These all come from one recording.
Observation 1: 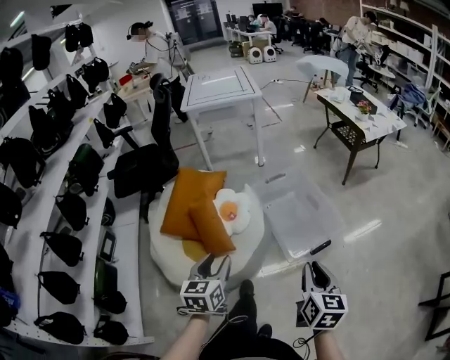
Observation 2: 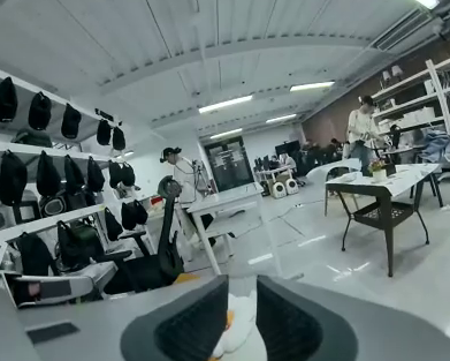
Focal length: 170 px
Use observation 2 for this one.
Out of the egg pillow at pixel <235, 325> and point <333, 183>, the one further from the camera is point <333, 183>.
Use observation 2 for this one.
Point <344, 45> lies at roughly 2.32m from the camera.
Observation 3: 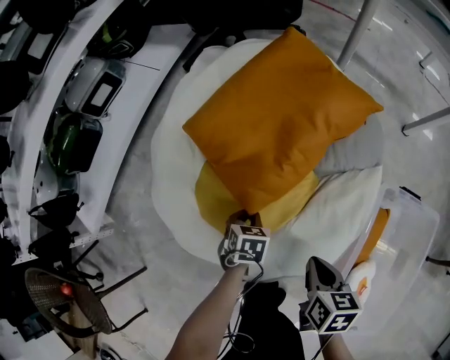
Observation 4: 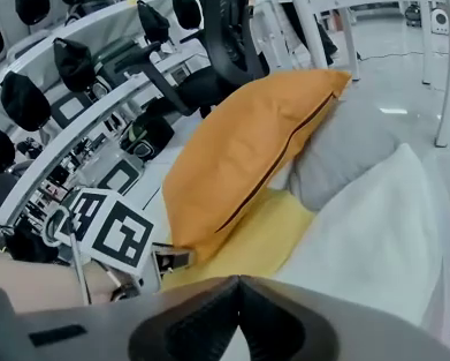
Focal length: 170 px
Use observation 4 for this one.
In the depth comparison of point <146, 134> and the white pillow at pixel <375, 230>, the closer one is the white pillow at pixel <375, 230>.
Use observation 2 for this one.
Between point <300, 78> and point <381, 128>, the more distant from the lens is point <300, 78>.
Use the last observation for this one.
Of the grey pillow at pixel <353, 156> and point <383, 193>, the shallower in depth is point <383, 193>.
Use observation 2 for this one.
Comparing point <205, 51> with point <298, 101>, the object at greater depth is point <298, 101>.
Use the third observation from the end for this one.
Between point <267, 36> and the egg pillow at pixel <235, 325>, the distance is 3.44m.
